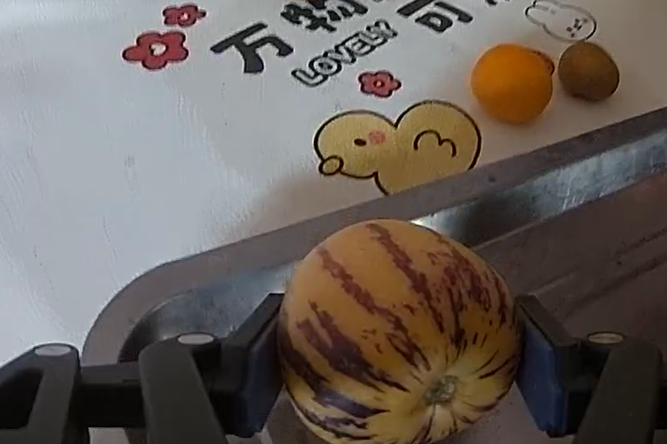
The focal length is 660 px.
### which is deeper the melon at [395, 326] or the steel tray
The steel tray.

### check: width of the small orange at [509, 75] < 2 centimetres? Yes or no?
No.

### Let me know the depth of the small orange at [509, 75]. Report lengths in cm. Round it. Spell it out.
Twenty-seven centimetres.

